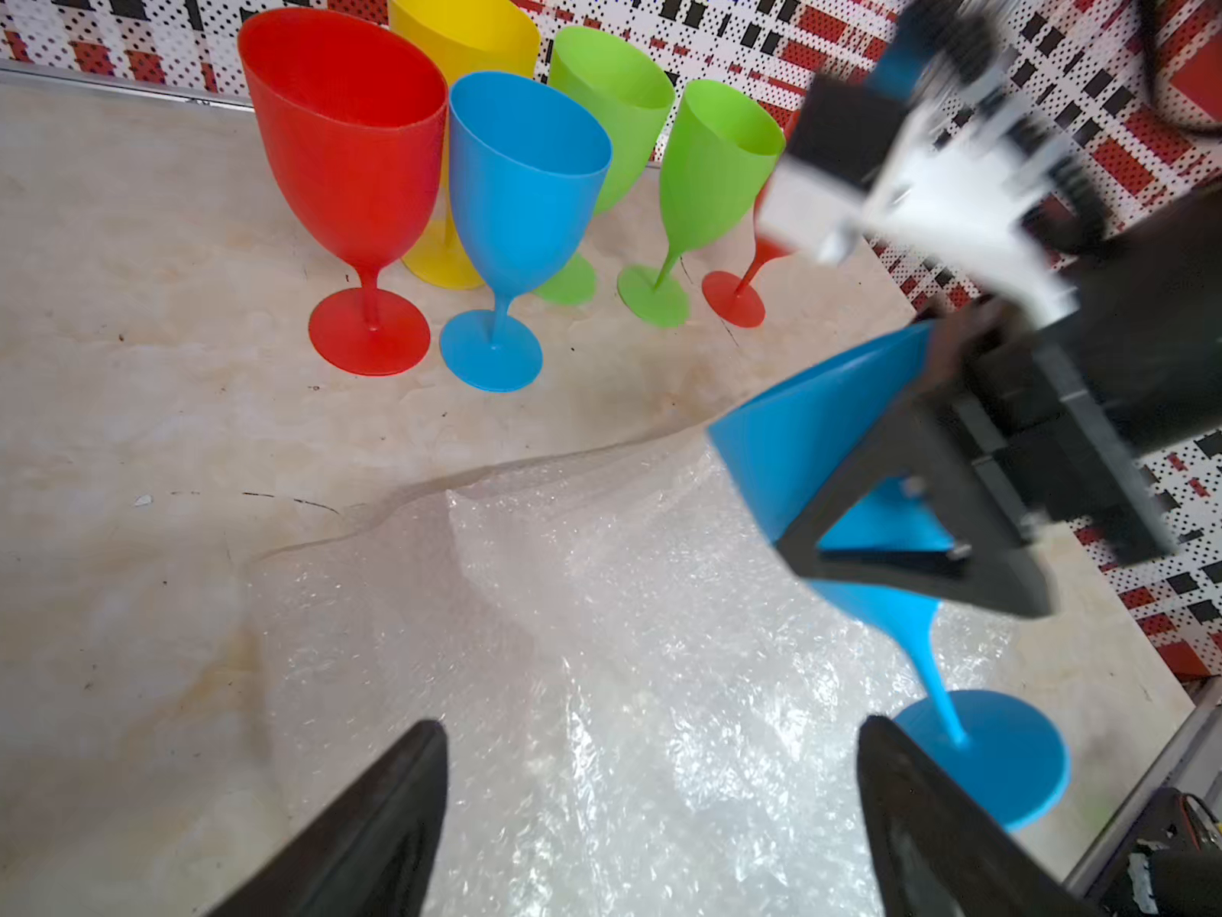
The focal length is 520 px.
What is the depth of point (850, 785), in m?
0.318
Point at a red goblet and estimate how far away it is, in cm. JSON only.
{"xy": [348, 93], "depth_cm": 26.5}
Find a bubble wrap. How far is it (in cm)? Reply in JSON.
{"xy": [705, 720], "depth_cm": 30.5}
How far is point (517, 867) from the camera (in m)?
0.245
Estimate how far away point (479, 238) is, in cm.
28.4
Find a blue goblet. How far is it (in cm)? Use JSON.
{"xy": [527, 144], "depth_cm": 30.8}
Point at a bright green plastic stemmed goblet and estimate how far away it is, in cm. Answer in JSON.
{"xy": [725, 144], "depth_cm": 34.7}
